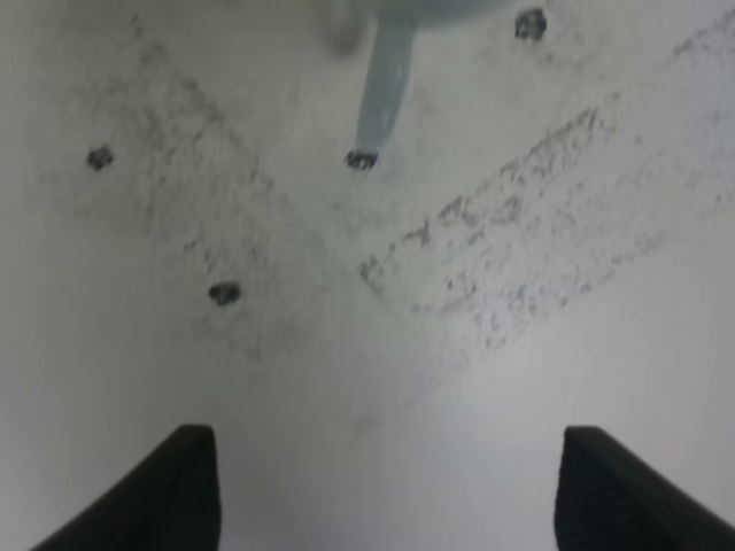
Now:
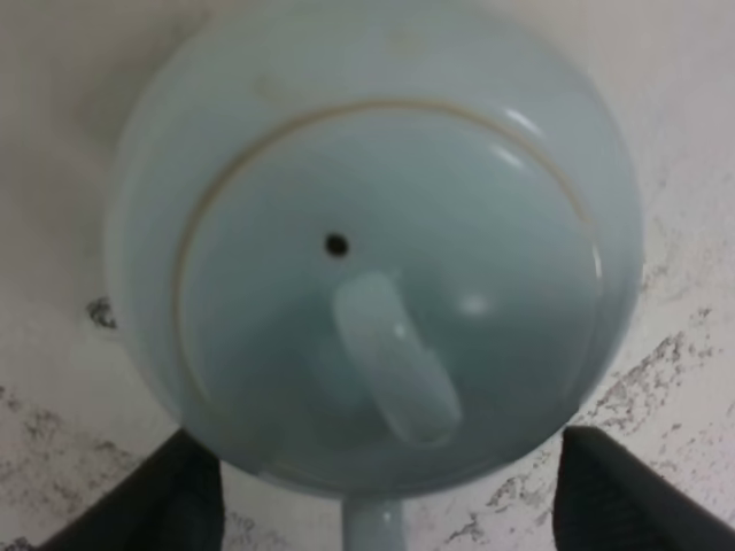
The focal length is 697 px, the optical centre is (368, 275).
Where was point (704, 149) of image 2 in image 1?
out of view
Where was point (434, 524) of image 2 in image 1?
[382, 228]
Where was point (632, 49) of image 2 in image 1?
out of view
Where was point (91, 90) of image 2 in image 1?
out of view
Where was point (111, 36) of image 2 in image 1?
out of view
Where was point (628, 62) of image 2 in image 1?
out of view
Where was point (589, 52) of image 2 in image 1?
out of view
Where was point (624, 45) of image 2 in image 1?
out of view
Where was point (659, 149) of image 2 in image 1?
out of view
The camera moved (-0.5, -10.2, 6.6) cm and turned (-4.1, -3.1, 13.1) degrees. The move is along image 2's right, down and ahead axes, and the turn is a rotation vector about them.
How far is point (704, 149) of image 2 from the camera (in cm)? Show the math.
In image 1: out of view, so can't triangulate
Depth by eye ≈ 15.5 cm
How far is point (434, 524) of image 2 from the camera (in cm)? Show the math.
In image 1: (382, 228)
Lens distortion: small
Corrected for the turn = (382, 228) rotated by (4.1, 3.1, -13.1) degrees = (403, 172)
Disparity in y = 172 − 524 = -352 px
Pixels from centre = 172 − 275 = -103 px
Depth = (focal length × move down − pixels from centre × move ahead) ÷ disparity = (697 × (-10.2) − (-103) × 6.6) ÷ (-352) = (-7109.4 − (-679.8)) ÷ (-352) = -6429.6 ÷ (-352) = 18.3 cm
